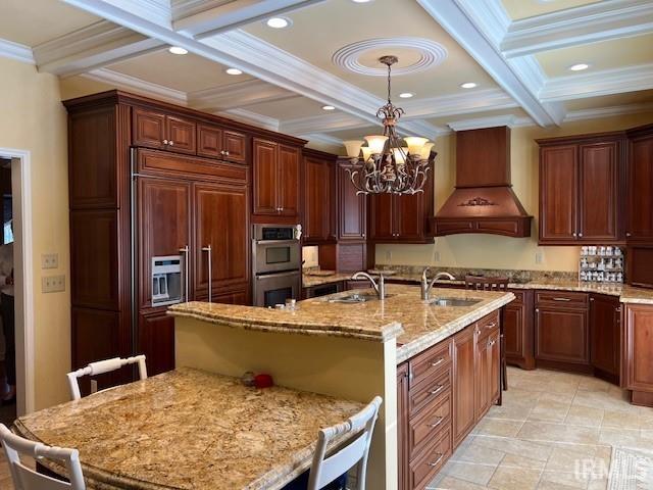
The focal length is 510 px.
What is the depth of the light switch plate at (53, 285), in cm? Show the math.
Edges: (41, 283), (65, 283)
Physical size ≈ 18.1 cm
Size in the image = 65 - 41 = 24 px
Distance from the camera = focal length · physical size / size in the image = 510 · 18.1 / 24 = 384.6 cm
